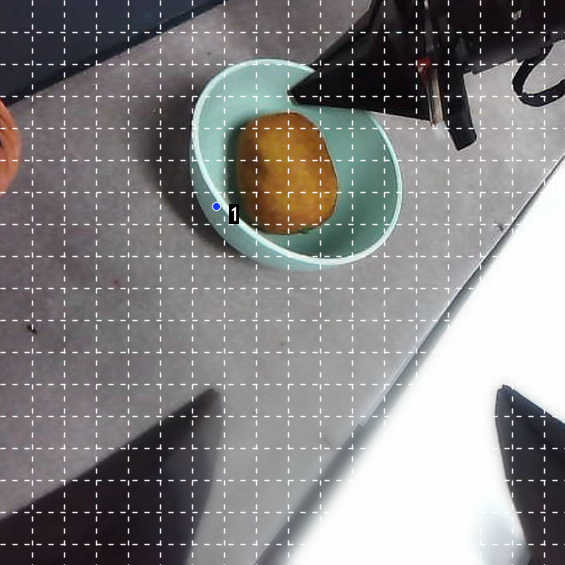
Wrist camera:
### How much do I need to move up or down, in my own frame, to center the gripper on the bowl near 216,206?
Around 0.5 centimeters up, I think.

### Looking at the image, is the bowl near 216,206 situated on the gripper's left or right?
Should be left.

